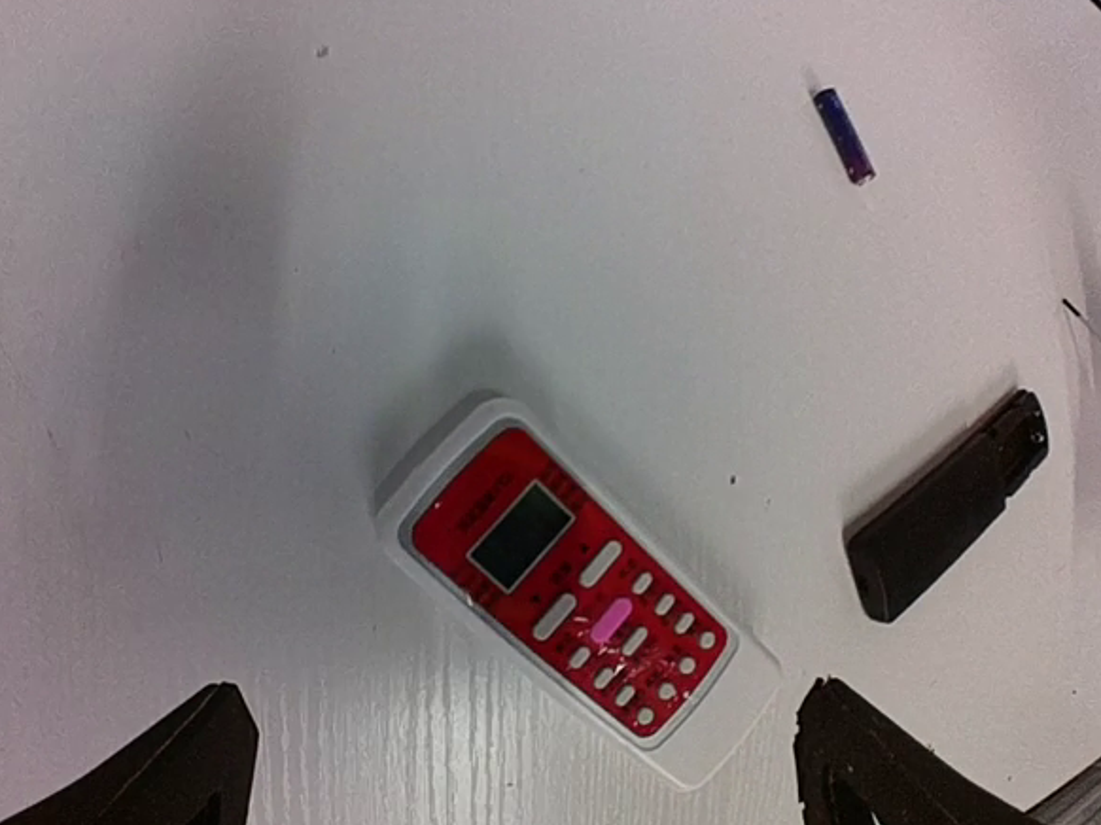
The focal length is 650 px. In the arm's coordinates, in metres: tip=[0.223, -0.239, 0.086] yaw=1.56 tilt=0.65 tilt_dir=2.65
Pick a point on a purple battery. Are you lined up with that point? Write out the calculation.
Purple battery: pixel (829, 103)
Going straight down, the gripper lands at: (425, 623)
Gap right in the picture ≈ 0.160 m
Gap up in the picture ≈ 0.194 m
Picture right, in the arm's axes = (cos(yaw), sin(yaw)) = (cos(1.56), sin(1.56)) = (0.011, 1.000)
Picture up, in the arm's axes = (-sin(yaw), cos(yaw)) = (-1.000, 0.011)
Move = gap right · picture right + gap up · picture up = 0.160 · (0.011, 1.000) + 0.194 · (-1.000, 0.011) = (-0.192, 0.162) m
Goal = tip + move = (0.223, -0.239) + (-0.192, 0.162) = (0.031, -0.077) m
Length of the move = √((-0.192)² + 0.162²) = 0.251 m
Lined up (within 0.02 m)? 0.251 ≥ 0.02, so no
